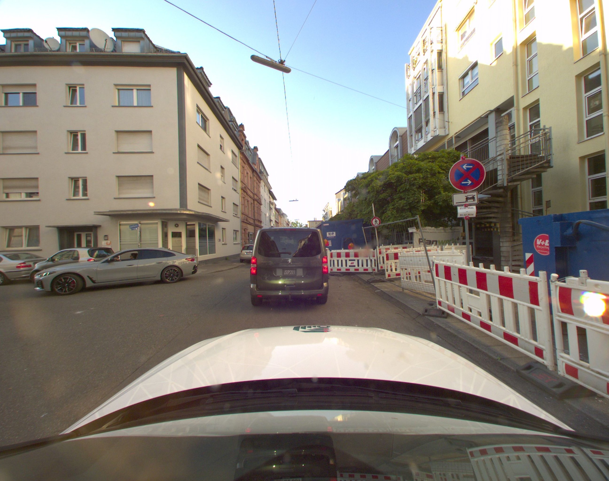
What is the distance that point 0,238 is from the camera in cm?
1331

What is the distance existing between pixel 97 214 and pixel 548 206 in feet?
70.3

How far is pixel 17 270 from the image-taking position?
10.1 m

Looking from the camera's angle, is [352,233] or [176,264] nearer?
[176,264]

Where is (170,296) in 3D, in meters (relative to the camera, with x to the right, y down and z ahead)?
(-4.06, 1.67, 6.69)

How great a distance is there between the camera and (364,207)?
11.3 metres

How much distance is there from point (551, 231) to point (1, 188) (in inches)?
946

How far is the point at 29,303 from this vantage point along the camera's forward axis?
649 centimetres

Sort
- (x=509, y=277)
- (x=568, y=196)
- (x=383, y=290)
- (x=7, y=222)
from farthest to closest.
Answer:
(x=7, y=222)
(x=568, y=196)
(x=383, y=290)
(x=509, y=277)

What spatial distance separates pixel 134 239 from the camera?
13718 millimetres

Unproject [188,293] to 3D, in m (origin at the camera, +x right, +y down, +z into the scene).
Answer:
(-3.70, 1.65, 7.03)

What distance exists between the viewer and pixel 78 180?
13835mm

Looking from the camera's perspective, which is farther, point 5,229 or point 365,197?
point 5,229

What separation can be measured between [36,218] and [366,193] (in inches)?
745

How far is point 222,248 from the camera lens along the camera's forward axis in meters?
20.0

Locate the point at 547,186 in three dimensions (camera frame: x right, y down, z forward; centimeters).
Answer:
(946, -207, 902)

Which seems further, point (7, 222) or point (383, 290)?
point (7, 222)

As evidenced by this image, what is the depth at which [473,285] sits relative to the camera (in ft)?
11.2

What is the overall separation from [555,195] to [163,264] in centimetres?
1537

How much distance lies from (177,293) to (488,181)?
565 inches

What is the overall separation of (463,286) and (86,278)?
10.7 m

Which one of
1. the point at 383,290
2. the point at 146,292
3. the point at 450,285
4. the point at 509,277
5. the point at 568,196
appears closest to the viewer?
the point at 509,277

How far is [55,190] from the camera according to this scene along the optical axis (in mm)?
13429
